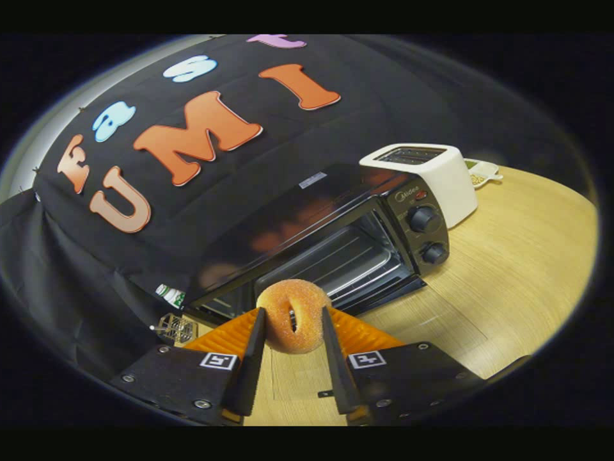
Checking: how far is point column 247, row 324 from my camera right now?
11.5 cm
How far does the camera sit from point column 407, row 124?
63.4 cm
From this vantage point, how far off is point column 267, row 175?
68.1 cm
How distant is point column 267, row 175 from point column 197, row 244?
42.6 cm
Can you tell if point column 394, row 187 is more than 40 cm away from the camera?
no
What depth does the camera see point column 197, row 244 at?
77.0 cm
